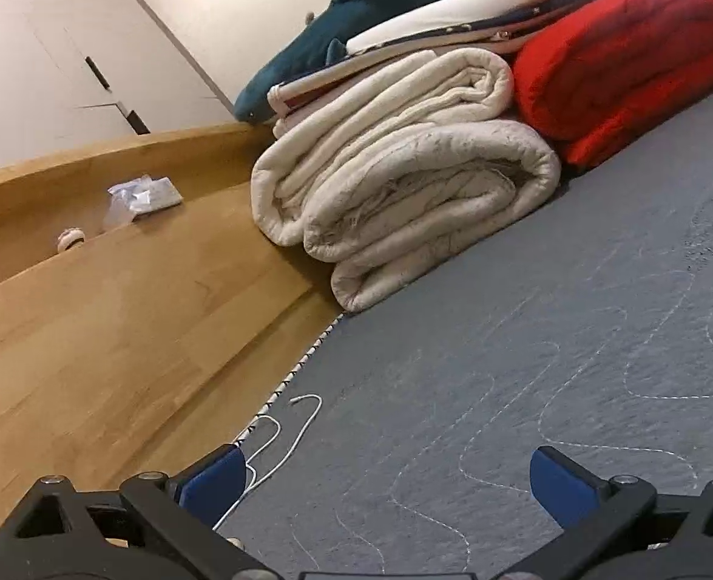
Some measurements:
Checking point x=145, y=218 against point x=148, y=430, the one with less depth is point x=148, y=430.
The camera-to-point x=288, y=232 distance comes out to forty inches.
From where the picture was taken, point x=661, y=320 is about nine inches away.
